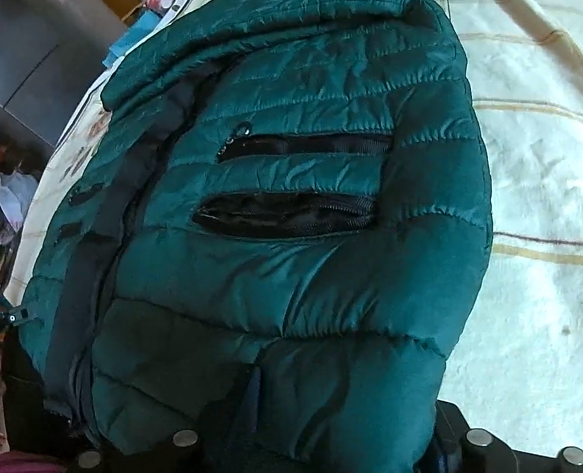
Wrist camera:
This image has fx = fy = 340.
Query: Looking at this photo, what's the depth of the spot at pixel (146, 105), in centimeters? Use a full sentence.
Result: The camera is separated from the spot at pixel (146, 105) by 36.3 cm.
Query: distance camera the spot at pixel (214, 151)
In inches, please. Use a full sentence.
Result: The spot at pixel (214, 151) lies at roughly 8.2 in from the camera.
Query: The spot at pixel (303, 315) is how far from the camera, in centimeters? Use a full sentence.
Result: The camera sees the spot at pixel (303, 315) at a depth of 11.7 cm.
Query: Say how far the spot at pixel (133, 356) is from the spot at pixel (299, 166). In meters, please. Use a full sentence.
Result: The distance separating the spot at pixel (133, 356) and the spot at pixel (299, 166) is roughly 0.130 m.
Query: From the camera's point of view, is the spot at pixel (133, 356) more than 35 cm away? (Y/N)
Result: N
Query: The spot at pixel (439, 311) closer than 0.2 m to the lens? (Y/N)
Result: Y
